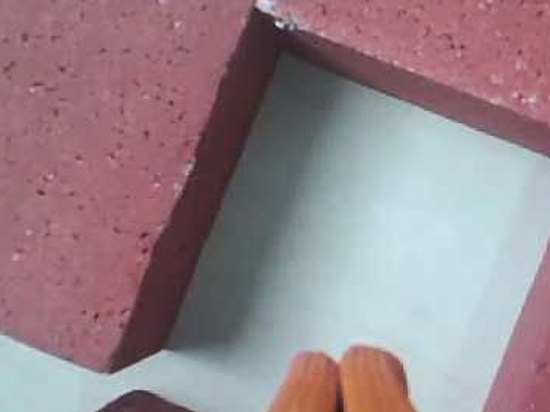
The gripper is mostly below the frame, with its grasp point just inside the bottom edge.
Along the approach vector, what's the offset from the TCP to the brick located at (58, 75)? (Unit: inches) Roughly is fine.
4 in
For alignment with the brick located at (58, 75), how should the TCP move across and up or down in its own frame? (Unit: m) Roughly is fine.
left by 0.08 m / up by 0.03 m
